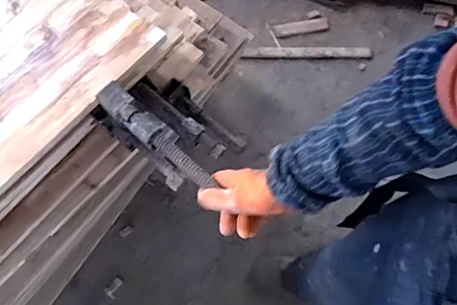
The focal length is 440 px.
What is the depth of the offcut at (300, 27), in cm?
169.1
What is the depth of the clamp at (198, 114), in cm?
87.0
